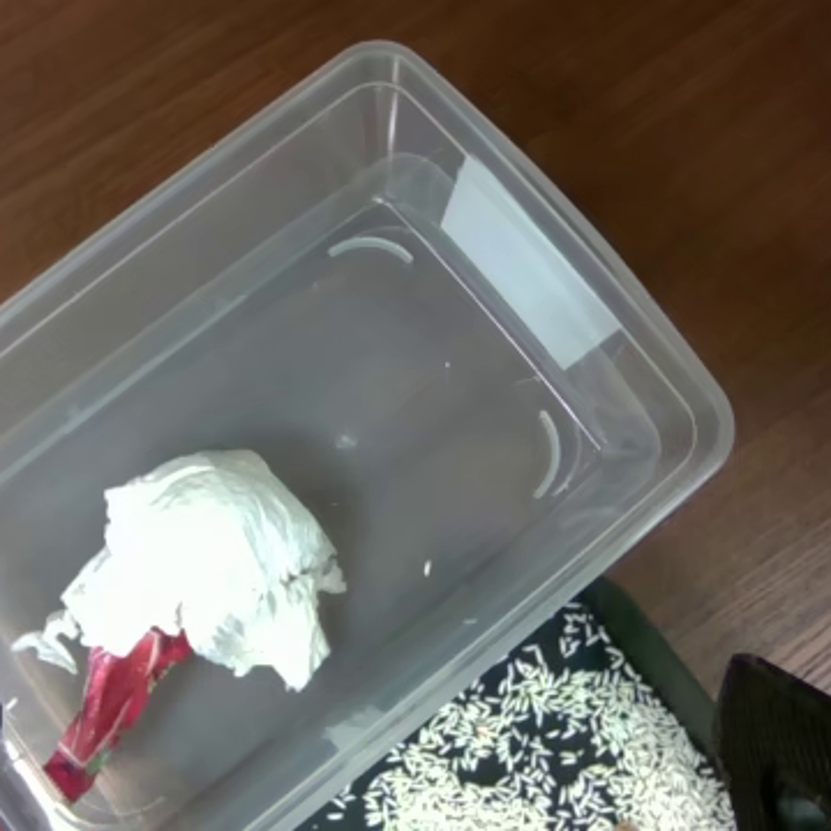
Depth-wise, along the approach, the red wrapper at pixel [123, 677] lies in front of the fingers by 156 millimetres.
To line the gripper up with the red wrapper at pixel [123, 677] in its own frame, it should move 94 millimetres left and 150 millimetres down.
